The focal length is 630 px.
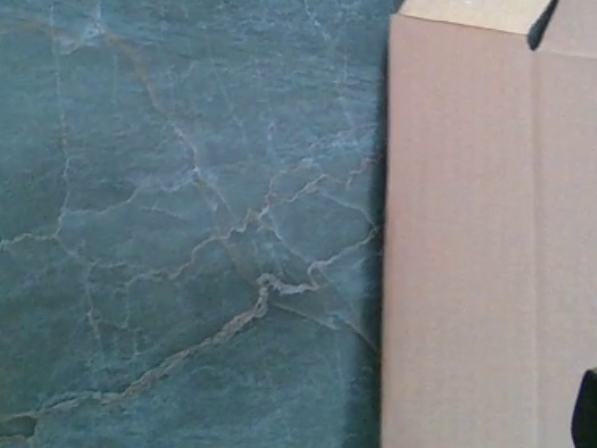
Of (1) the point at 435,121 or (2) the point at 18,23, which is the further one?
(1) the point at 435,121

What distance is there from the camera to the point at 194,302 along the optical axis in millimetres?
136

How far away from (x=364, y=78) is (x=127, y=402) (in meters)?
0.090

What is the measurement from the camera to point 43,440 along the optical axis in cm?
12.6

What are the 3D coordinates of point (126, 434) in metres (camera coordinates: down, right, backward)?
(0.044, -0.036, -0.132)

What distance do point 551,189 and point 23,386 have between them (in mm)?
134

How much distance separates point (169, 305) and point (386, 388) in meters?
0.056

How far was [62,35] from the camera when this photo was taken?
4.84 inches

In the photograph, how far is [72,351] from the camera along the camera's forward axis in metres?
0.127

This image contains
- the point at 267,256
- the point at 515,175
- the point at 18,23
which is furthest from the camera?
the point at 515,175

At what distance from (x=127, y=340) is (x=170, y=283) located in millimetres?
15

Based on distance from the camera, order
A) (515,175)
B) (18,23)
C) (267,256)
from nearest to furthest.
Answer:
(18,23) → (267,256) → (515,175)

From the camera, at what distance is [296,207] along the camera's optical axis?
14.3 centimetres

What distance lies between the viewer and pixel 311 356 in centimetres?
14.6

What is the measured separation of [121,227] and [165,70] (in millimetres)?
35

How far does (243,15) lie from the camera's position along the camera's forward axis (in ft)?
0.447

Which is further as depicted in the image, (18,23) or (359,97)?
(359,97)

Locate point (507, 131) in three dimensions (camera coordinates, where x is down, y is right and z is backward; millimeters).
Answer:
(-24, 53, -161)

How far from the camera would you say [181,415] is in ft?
0.447

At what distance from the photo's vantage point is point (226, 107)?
0.136 m

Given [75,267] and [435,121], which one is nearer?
[75,267]

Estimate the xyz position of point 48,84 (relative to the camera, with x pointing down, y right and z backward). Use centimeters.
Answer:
(-2.8, -5.1, -12.3)

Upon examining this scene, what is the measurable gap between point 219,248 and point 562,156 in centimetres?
9.4
